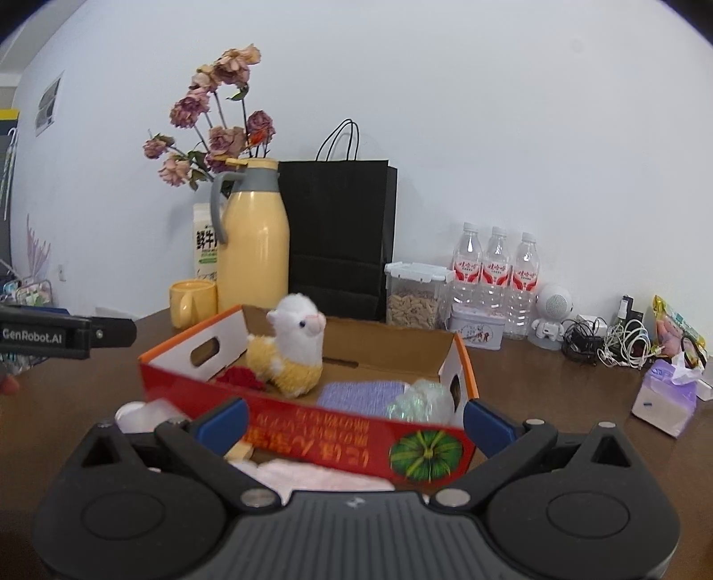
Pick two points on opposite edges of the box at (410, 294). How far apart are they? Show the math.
Physical size ≈ 11.7 cm
Edges: (387, 292), (448, 299)
Size in the image = sqrt((448 - 387)^2 + (299 - 292)^2) = 61 px
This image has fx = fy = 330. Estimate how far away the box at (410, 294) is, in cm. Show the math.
Depth = focal length * physical size / size in the image = 330 * 11.7 / 61 = 63.3 cm
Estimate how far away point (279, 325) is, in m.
0.353
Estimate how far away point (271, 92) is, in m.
0.684
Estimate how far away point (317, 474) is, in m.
0.250
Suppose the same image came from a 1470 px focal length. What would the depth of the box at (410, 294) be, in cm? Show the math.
Depth = focal length * physical size / size in the image = 1470 * 11.7 / 61 = 282.0 cm
